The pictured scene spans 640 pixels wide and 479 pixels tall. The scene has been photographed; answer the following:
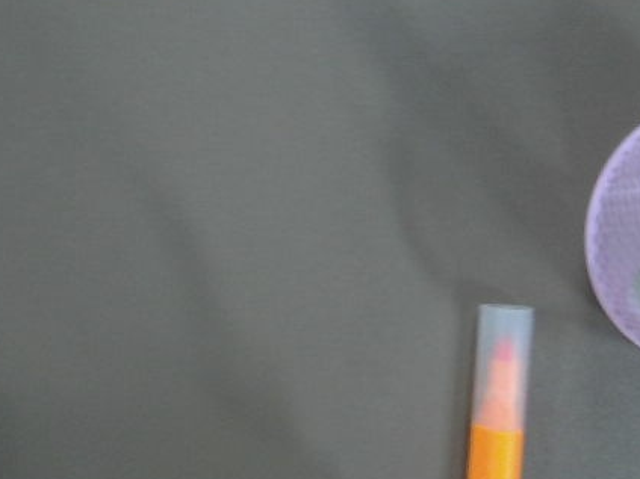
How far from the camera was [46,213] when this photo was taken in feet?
0.65

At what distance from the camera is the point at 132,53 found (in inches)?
7.85

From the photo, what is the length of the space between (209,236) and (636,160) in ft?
0.41

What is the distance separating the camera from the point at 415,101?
0.682ft

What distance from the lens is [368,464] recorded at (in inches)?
8.19

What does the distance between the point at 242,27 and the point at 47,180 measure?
0.227ft

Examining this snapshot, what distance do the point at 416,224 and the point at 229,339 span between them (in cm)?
6.5

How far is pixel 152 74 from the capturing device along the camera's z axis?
20.0 cm

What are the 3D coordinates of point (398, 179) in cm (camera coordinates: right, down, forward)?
(2.3, -1.8, 20.8)

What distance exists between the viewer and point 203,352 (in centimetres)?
20.3

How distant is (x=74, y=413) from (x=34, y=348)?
0.071ft

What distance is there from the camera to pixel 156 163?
20.1cm

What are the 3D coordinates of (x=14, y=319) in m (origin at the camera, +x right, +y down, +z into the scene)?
(-0.085, 0.022, 0.197)

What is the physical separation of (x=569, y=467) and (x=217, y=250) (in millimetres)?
128

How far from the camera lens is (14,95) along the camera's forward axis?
19.6cm

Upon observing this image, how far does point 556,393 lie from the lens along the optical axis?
0.21 metres

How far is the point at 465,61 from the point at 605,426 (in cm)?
12.1

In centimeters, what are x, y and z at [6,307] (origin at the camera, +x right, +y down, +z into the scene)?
(-8.7, 1.9, 19.7)
